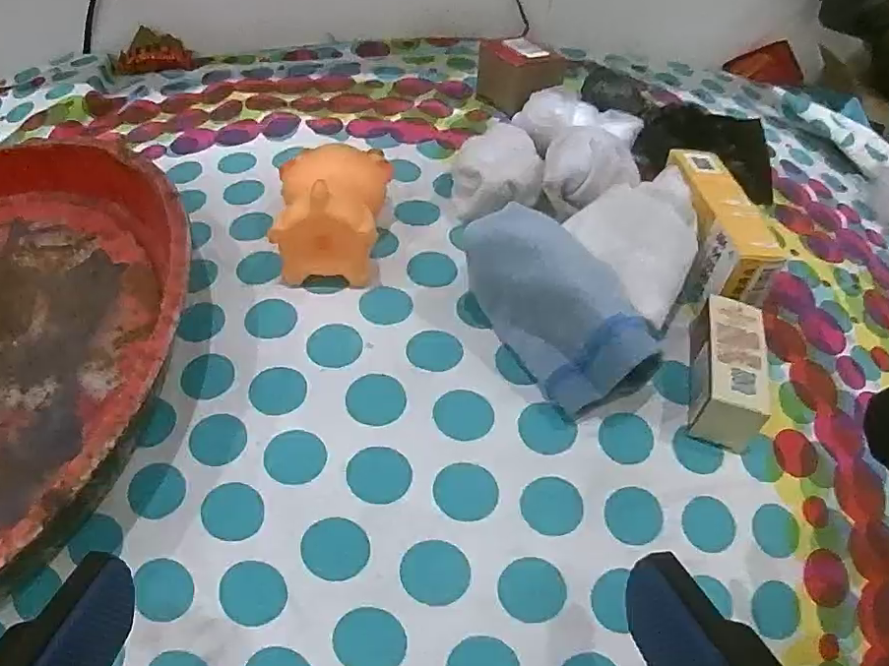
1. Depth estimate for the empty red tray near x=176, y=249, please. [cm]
Around 25.3cm.
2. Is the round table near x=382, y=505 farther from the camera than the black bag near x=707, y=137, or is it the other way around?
the black bag
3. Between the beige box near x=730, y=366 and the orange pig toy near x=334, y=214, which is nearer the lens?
Going with the beige box.
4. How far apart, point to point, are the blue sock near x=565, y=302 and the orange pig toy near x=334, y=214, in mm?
About 106mm apart.
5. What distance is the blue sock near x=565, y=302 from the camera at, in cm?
I'd estimate 22.5cm.
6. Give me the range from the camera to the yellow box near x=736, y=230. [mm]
It's roughly 239mm from the lens.
